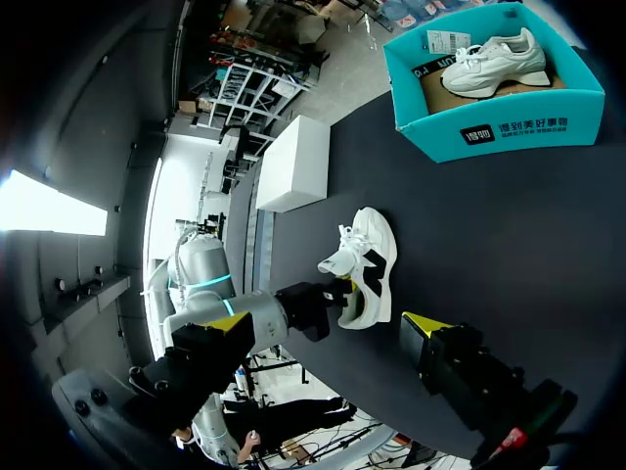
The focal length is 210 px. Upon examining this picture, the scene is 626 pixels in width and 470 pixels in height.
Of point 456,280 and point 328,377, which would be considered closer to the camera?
point 456,280

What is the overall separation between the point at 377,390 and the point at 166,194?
5137 mm

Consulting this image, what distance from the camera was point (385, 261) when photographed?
1.514ft

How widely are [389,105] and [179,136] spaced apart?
5.241 meters

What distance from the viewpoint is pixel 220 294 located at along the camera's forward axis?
31.6 cm

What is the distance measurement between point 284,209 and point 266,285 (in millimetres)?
485

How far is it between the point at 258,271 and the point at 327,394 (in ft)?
5.608

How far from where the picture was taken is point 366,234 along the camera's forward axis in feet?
1.521

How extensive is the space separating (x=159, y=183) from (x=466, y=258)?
17.545ft

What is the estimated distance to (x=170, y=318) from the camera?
8.37 inches

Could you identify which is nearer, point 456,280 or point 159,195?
point 456,280

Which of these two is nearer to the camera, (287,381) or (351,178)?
(351,178)

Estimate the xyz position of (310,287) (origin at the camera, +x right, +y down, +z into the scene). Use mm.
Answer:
(-30, 82, 356)

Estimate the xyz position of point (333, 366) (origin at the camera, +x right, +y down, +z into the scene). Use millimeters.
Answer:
(18, 422, 599)

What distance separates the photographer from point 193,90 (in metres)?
2.299

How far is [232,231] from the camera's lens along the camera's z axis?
212.2 centimetres

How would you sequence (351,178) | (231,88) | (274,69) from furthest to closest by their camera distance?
(231,88), (274,69), (351,178)

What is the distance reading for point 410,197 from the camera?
44.2 cm

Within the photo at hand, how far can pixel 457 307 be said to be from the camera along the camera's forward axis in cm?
32.7

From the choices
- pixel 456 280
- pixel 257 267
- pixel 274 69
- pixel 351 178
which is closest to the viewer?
pixel 456 280

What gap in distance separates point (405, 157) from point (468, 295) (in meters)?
0.349

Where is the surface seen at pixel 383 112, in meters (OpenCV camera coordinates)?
(0.169, -0.386, 0.512)

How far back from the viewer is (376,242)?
45.6cm
